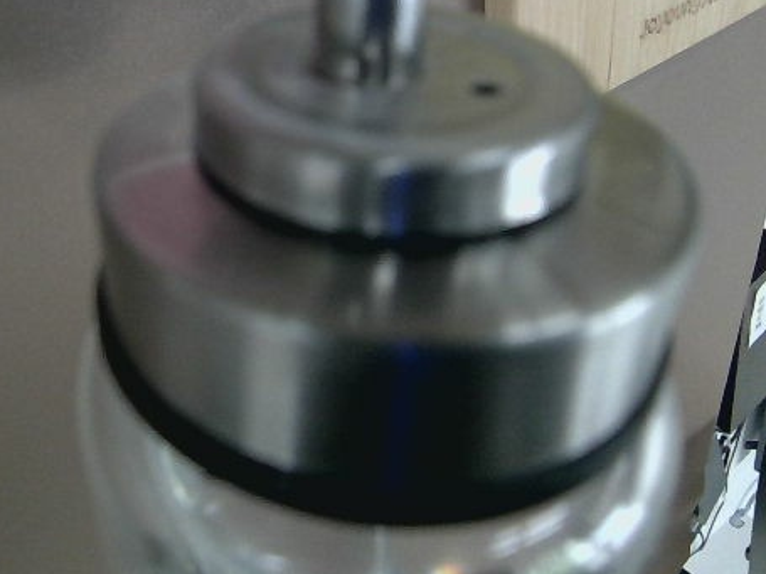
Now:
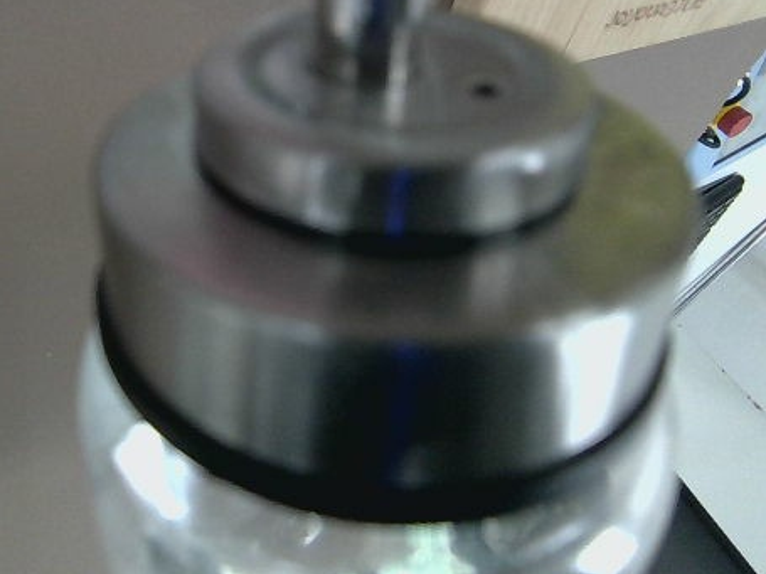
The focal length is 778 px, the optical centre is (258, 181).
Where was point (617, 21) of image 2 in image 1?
[649, 29]
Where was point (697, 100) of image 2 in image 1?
out of view
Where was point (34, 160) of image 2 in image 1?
hidden
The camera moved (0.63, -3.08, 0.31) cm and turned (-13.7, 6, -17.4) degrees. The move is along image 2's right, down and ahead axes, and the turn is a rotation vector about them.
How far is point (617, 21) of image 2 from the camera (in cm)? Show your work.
In image 1: (649, 29)
Lens distortion: small
Without the rotation = (649, 29) rotated by (13.7, -6, 17.4) degrees = (627, -44)
Disparity in y = -44 − 21 = -65 px
Pixels from centre = -44 − 181 = -225 px
Depth = (focal length × move down − pixels from centre × move ahead) / disparity = (778 × (-3.08) − (-225) × 0.31) / (-65) = (-2396.24 − (-69.75)) / (-65) = -2326.49 / (-65) = 35.8 cm
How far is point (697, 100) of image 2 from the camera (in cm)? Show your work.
In image 1: out of view, so can't triangulate
Depth by eye ≈ 50.4 cm
